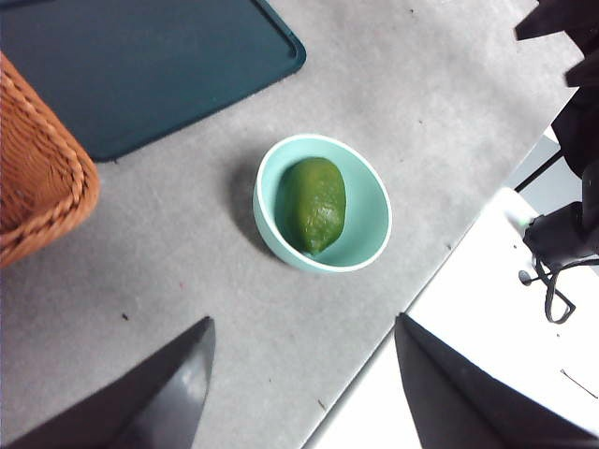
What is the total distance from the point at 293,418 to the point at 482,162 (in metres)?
0.390

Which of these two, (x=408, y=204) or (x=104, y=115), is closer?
(x=104, y=115)

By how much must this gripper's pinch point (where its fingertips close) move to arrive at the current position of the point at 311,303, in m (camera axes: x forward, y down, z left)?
(0.238, 0.037, -0.003)

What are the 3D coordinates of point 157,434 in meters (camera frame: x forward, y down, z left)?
(0.086, 0.042, 0.030)

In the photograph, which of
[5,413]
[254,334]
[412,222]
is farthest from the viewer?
[412,222]

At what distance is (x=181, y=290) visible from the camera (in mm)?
319

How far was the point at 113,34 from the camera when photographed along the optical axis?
37.7 centimetres

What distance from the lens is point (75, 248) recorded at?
0.980ft

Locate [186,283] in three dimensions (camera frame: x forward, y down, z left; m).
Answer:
(0.323, 0.045, 0.091)

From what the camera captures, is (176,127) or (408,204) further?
(408,204)

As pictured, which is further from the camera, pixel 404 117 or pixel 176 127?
pixel 404 117

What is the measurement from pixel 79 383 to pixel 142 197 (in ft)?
0.452

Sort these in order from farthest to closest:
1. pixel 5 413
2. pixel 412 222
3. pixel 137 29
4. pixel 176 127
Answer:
pixel 412 222
pixel 137 29
pixel 176 127
pixel 5 413

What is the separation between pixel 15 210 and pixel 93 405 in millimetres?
262

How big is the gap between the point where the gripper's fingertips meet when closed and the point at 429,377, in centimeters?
4.0

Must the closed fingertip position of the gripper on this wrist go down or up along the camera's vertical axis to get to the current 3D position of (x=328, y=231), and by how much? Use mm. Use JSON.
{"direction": "up", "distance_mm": 24}

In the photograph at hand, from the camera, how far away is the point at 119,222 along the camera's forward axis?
31.8 centimetres

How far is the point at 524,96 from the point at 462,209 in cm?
27.9

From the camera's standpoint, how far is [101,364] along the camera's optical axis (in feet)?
0.914

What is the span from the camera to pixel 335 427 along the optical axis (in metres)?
0.327

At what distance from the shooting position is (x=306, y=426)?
319 mm

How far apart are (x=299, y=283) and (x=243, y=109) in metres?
0.177

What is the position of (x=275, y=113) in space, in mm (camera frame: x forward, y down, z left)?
(426, -112, 31)

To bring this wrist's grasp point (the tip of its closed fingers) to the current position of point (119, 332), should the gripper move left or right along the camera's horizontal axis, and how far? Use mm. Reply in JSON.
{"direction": "left", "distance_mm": 128}

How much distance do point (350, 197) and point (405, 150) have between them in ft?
0.444

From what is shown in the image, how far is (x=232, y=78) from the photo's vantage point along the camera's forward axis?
1.364 ft

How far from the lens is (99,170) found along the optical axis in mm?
327
